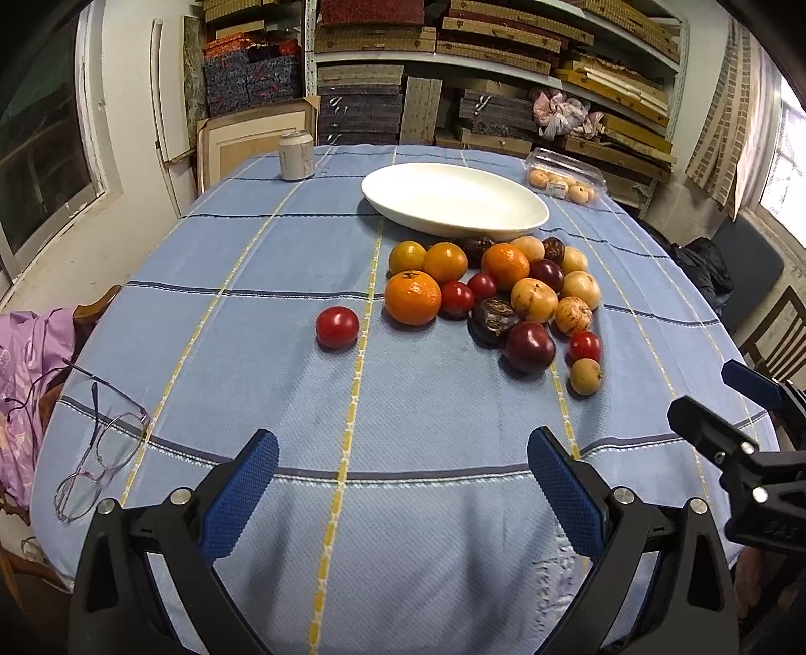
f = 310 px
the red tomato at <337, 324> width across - 3.2 centimeters
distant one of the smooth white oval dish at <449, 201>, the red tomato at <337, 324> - the smooth white oval dish
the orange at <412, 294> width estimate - 4.4 centimeters
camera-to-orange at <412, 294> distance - 23.7 centimeters
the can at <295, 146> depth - 43.0 centimeters
